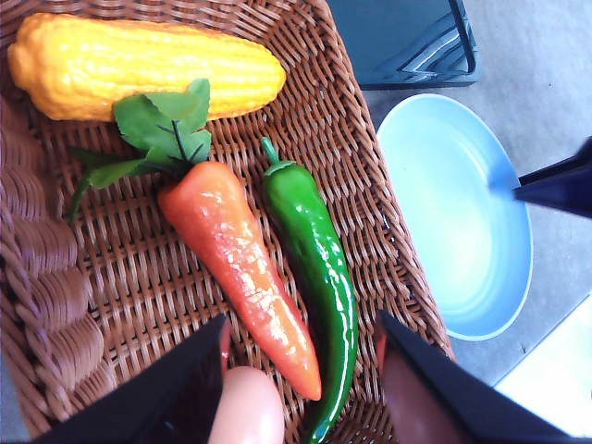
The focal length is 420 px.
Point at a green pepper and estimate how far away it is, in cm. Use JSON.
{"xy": [319, 278], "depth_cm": 24.1}
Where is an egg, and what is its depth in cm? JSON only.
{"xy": [248, 411], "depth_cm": 18.6}
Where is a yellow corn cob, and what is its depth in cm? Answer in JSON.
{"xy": [140, 69], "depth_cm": 18.3}
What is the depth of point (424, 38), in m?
0.405
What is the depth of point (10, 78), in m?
0.174
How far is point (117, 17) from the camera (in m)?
0.205
